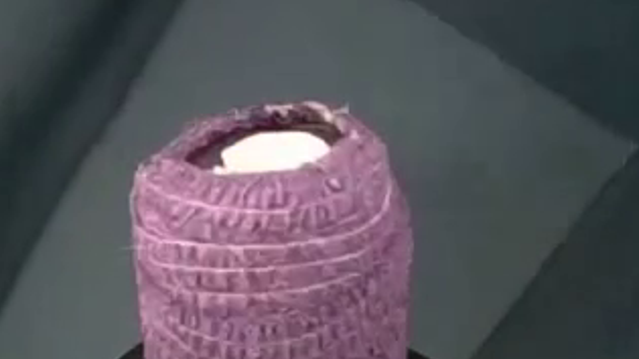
Can you tell me which is farther away, the surface at column 301, row 262 or the surface at column 473, row 280? Format: JSON Answer: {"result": "surface at column 473, row 280"}
Tell me how far into the scene the surface at column 78, row 80 sits, measured from the camera. Measure in centimeters. Format: JSON Answer: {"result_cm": 25.8}
Compare the surface at column 203, row 69 with the purple roll at column 268, row 293: which one is closer to the camera? Format: JSON Answer: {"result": "purple roll at column 268, row 293"}
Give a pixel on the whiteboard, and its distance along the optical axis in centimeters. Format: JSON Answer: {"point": null, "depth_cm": null}
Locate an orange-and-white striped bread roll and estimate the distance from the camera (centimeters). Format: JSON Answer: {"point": null, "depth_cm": null}
